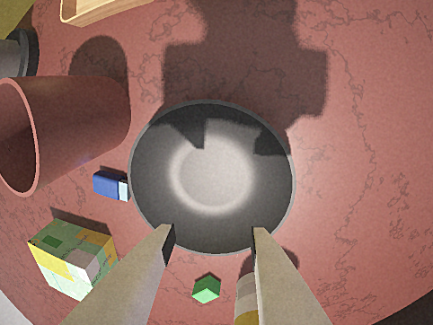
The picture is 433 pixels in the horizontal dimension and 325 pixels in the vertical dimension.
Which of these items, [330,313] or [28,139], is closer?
[28,139]

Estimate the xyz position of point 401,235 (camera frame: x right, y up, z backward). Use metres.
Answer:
(0.227, -0.093, -0.188)

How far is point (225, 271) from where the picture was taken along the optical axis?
228mm

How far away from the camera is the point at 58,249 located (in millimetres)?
190

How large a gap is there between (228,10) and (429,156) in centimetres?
25.2

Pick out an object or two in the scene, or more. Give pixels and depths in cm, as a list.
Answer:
- mug (57, 125): 9.7 cm
- bowl (211, 176): 18.7 cm
- plug (111, 185): 19.0 cm
- block (205, 289): 21.1 cm
- box (72, 257): 18.6 cm

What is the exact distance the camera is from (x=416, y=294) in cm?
22.3

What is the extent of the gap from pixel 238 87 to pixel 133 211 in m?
0.163

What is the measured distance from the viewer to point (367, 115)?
0.155 m

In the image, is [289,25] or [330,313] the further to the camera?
[330,313]

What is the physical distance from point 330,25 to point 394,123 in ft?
0.356

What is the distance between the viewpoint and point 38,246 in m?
0.184

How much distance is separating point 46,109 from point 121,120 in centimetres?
8.0

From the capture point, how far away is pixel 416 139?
0.499ft

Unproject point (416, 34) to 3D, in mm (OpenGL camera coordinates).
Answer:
(193, 127, -119)

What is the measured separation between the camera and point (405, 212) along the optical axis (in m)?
0.178

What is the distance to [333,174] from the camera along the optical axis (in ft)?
0.579
